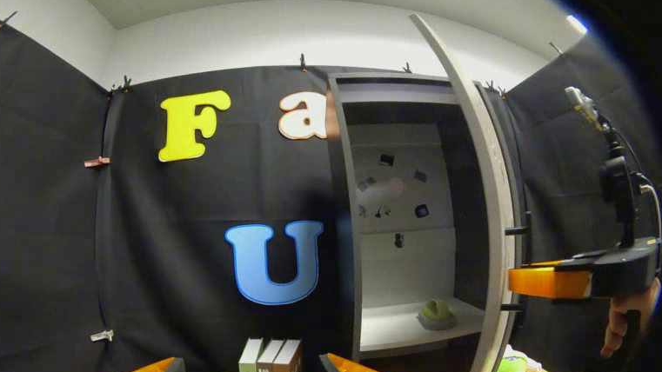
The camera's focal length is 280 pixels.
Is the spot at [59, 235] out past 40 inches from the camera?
no
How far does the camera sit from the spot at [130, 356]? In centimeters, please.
61.4
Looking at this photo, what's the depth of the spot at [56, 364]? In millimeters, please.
309
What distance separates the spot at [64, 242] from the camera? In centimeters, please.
52.8
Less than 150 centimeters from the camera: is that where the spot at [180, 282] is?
yes
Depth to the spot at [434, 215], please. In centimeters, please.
85.6
